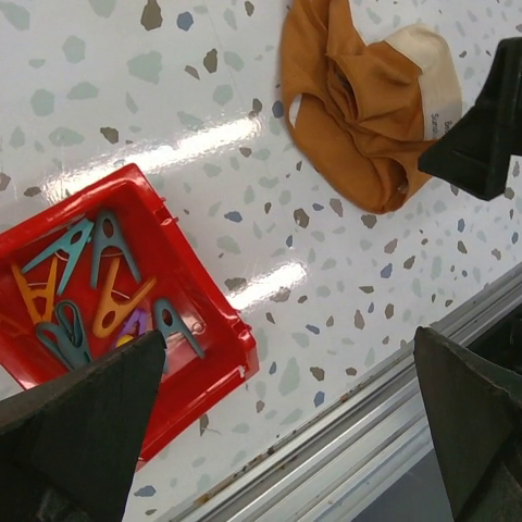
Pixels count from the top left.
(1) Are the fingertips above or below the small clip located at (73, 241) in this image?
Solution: Below.
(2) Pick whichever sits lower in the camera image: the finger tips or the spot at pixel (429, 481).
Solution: The spot at pixel (429, 481).
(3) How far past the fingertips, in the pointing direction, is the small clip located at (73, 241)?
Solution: ~13.0 centimetres.
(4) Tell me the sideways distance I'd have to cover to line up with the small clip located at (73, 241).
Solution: 16.0 centimetres left.
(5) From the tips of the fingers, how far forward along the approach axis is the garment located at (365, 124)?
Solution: ~27.7 centimetres.
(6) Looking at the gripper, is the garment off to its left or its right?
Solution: Right.
